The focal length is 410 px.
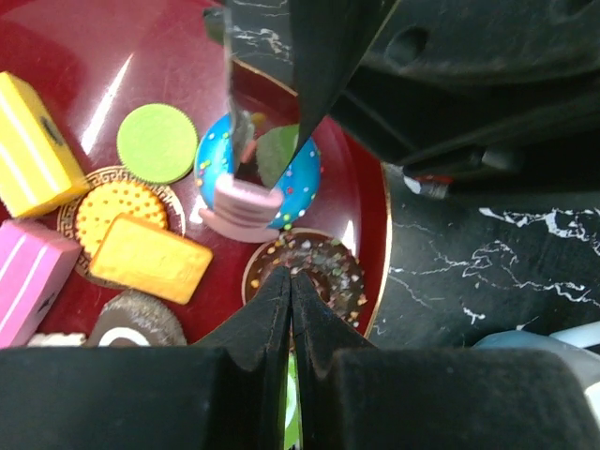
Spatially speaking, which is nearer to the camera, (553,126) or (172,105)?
(553,126)

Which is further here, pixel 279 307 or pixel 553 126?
pixel 279 307

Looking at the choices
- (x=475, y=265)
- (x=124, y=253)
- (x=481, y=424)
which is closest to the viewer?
(x=481, y=424)

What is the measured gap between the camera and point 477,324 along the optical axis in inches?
10.44

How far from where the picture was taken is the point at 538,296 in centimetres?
27.0

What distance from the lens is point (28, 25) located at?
0.221m

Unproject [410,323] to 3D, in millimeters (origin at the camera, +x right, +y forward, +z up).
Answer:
(70, 259, -63)

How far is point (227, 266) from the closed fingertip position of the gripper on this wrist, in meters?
0.097

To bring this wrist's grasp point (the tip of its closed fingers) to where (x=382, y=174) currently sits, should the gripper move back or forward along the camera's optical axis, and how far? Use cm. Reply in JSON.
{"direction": "forward", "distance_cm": 7.4}

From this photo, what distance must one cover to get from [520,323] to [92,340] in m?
0.260

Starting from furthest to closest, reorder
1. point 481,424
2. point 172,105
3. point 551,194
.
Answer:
point 172,105
point 551,194
point 481,424

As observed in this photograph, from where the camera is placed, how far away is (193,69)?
0.233 m

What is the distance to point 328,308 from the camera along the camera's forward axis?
0.103m

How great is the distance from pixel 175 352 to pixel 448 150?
0.313 feet

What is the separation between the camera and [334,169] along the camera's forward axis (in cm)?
24.5

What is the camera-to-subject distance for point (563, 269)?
0.272 m

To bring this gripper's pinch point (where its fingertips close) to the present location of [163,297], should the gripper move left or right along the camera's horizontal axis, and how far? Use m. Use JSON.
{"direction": "left", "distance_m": 0.075}

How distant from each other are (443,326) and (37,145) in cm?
25.5

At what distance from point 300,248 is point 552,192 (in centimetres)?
13.8

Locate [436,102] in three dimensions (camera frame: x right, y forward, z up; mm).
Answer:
(37, 111, 34)

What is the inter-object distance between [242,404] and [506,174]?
88mm

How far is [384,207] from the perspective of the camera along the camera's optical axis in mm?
226

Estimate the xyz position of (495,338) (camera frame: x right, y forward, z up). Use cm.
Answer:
(12.2, 25.2, -7.1)

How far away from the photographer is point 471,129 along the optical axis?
93 mm

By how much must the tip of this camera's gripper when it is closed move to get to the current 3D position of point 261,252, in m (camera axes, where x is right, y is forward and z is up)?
(-0.017, 0.071, 0.004)

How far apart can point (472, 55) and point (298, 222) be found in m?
0.177

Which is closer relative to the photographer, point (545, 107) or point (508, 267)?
point (545, 107)
